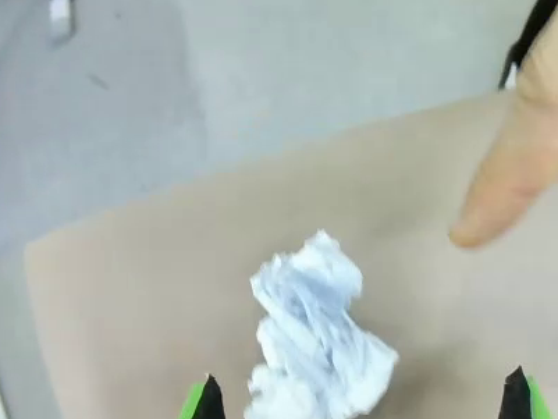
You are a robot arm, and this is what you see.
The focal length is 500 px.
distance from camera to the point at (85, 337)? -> Approximately 203 millimetres.
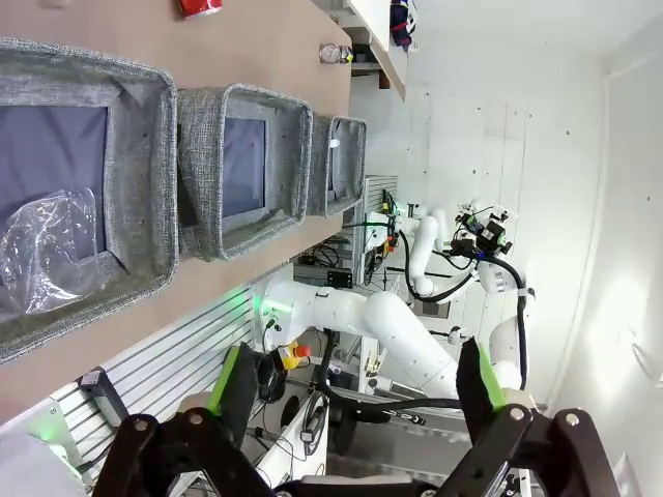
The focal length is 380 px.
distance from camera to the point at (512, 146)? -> Approximately 3178 millimetres.
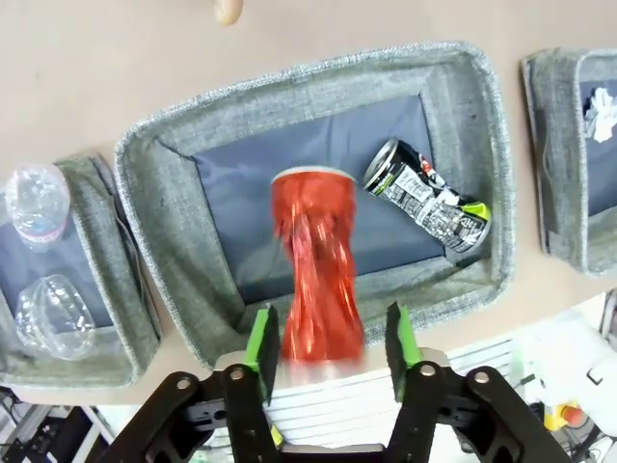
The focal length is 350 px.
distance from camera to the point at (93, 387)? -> Approximately 287 millimetres.
